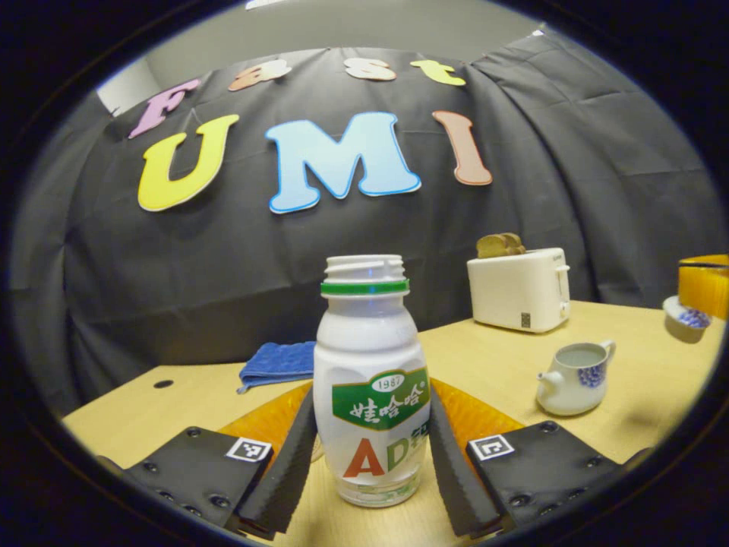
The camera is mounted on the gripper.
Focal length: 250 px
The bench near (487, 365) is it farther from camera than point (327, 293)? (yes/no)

Yes.

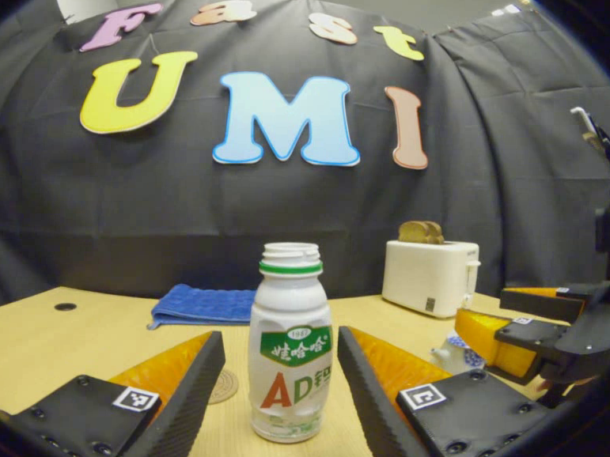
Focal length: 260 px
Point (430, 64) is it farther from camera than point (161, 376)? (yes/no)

Yes.

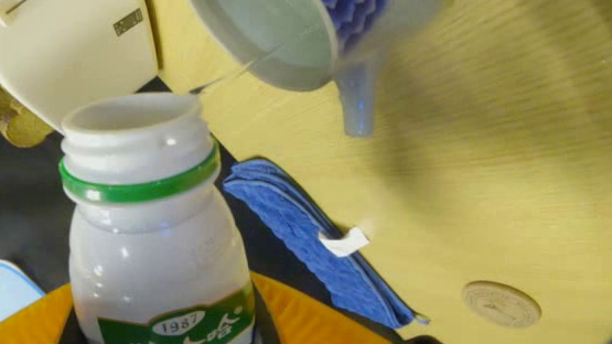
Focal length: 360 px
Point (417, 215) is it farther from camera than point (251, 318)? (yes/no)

Yes.

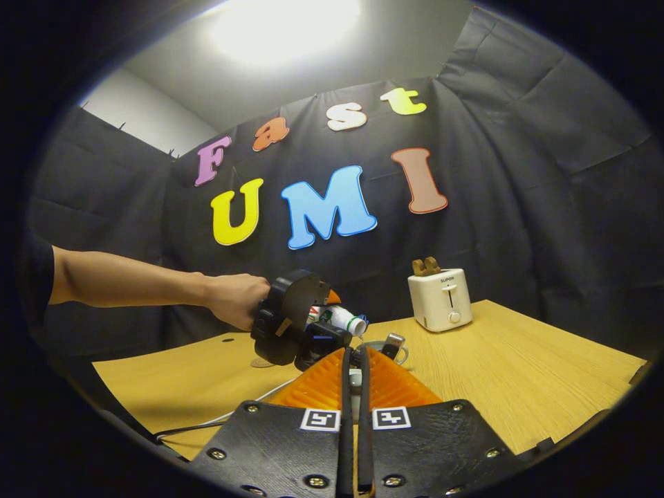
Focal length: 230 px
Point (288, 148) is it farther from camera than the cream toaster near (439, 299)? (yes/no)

Yes.

